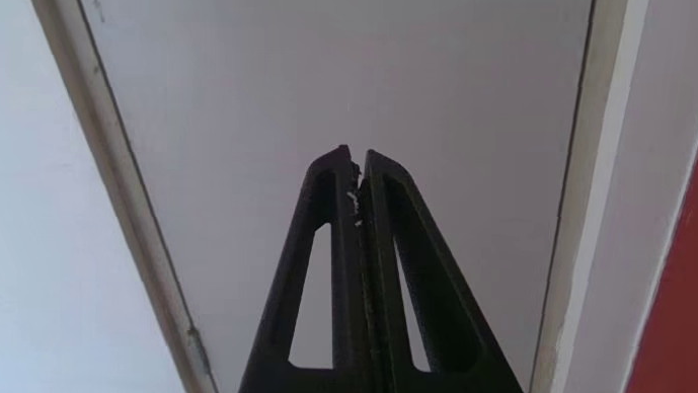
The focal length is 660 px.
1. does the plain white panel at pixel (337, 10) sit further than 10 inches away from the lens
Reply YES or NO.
YES.
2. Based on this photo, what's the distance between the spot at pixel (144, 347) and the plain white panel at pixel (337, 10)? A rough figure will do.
~22 inches.
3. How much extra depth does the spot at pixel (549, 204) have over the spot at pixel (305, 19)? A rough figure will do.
~7 inches.
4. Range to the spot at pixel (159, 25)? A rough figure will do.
~26 inches.
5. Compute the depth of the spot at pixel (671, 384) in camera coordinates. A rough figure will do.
~33 inches.
